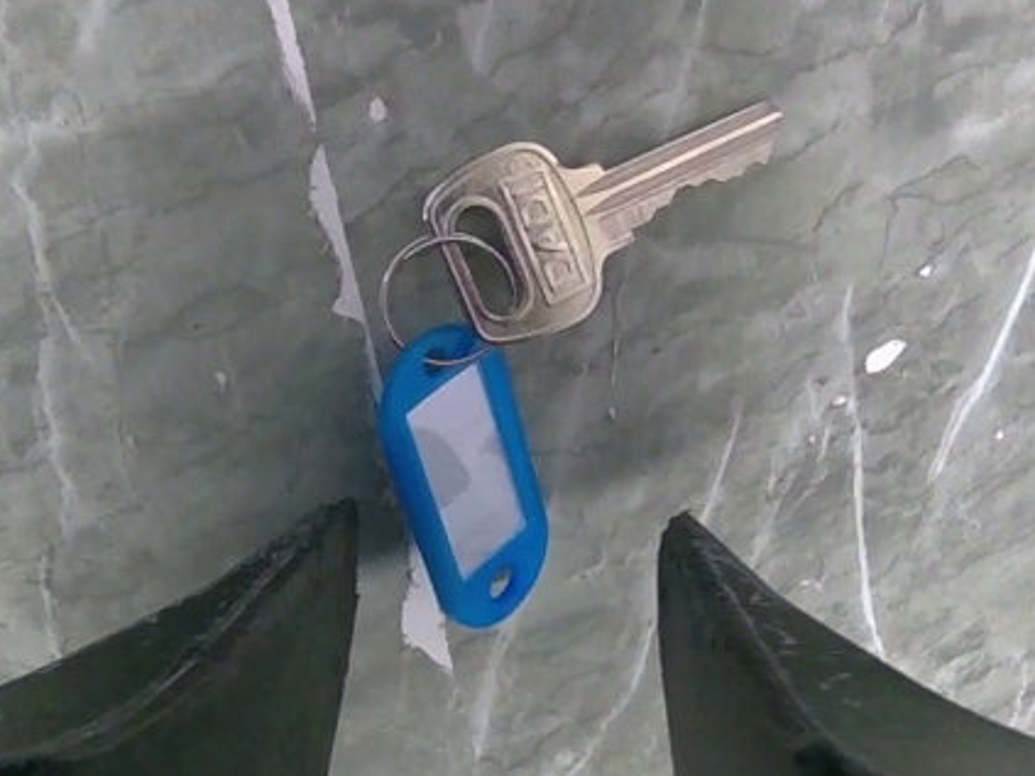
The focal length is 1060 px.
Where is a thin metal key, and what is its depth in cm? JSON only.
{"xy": [568, 209], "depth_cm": 14.3}
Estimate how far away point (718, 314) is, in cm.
16.2
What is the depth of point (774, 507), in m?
0.186
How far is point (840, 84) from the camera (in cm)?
15.2
